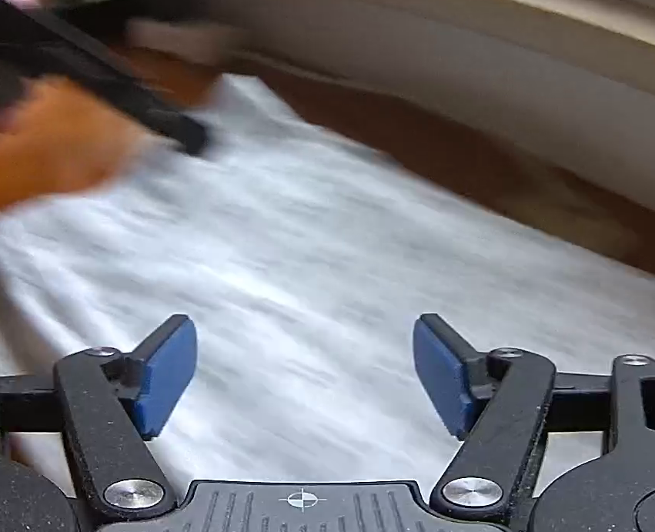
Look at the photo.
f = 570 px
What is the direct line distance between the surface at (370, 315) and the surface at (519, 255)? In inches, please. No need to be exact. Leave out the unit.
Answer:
3
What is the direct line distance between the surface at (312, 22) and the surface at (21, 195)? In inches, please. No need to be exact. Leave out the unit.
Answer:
10
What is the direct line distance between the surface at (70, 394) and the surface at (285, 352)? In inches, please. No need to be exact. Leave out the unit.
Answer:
5
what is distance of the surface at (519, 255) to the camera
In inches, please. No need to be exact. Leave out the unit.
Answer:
9
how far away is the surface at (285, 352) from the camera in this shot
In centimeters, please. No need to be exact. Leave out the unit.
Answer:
20
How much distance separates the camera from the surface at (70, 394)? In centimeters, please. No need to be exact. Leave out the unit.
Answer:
8
